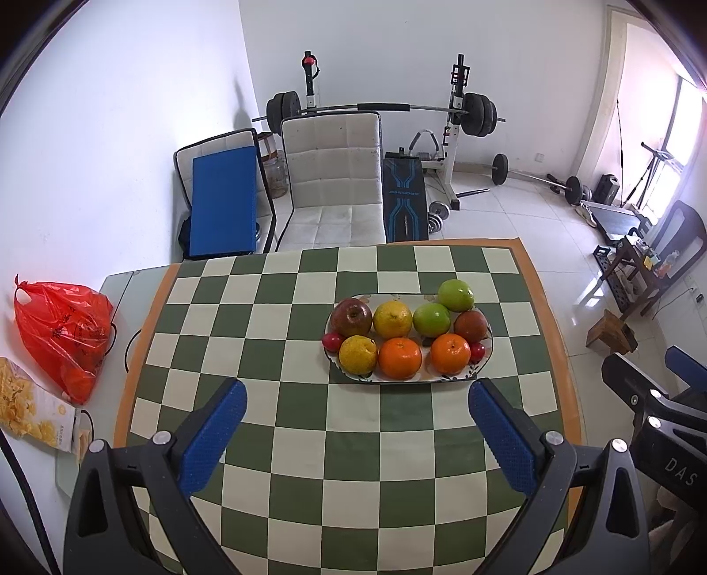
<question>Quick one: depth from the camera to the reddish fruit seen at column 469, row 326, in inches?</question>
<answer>15.4 in</answer>
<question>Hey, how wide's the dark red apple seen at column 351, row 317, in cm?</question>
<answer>6.1 cm</answer>
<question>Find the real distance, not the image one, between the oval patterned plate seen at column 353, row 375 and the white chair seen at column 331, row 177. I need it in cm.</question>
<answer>92.1 cm</answer>
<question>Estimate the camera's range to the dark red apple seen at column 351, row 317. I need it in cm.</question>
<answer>40.0 cm</answer>
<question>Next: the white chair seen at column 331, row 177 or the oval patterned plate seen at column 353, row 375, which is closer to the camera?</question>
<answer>The oval patterned plate</answer>
